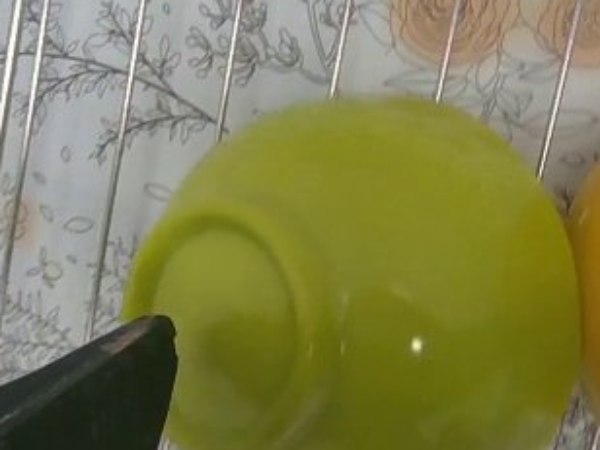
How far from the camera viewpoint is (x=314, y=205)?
0.149m

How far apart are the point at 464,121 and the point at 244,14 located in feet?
0.317

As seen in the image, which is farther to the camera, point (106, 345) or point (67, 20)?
point (67, 20)

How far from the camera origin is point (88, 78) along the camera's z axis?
26.5 centimetres

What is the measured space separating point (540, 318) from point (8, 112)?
196mm

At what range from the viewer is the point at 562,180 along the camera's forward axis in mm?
217

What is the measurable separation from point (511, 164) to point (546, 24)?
6.8 cm

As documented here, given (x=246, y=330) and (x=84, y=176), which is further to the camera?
(x=84, y=176)

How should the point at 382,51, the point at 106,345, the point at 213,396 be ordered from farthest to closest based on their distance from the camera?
the point at 382,51 > the point at 213,396 > the point at 106,345

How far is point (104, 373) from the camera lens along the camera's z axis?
0.122m

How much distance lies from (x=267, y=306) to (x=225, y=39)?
131mm

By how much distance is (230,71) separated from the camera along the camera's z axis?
0.248 metres

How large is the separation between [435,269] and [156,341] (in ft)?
0.175

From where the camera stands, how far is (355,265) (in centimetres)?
14.2

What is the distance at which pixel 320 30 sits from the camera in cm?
23.9

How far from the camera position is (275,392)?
5.57 inches

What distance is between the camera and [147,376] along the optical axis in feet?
0.460

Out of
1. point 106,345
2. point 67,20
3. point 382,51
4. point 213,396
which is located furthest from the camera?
point 67,20

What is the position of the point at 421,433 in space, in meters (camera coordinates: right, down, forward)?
(0.023, 0.040, 0.144)

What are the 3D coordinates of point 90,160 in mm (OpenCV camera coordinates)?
(-69, -21, 266)

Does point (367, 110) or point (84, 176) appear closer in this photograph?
point (367, 110)

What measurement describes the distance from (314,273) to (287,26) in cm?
12.5

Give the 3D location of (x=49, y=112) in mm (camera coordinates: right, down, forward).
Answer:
(-83, -38, 270)
